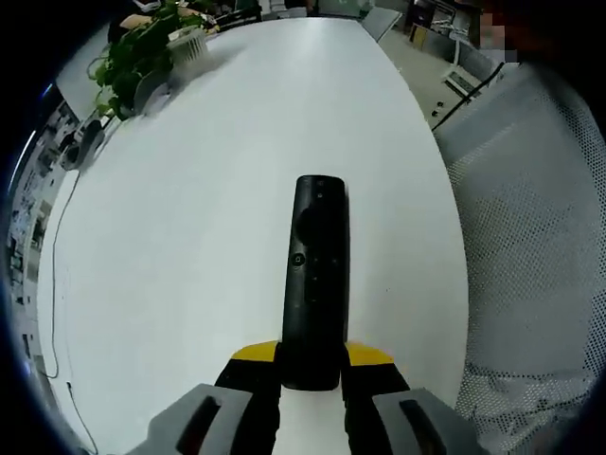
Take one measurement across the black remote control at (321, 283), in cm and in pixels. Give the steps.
Real size ~ 3.7 cm
Endpoints: (286, 280), (347, 286)
Size in pixels = sqrt((347 - 286)**2 + (286 - 280)**2) = 61 px
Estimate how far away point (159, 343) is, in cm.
11.9
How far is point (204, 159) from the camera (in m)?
0.176
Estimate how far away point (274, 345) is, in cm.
9.5
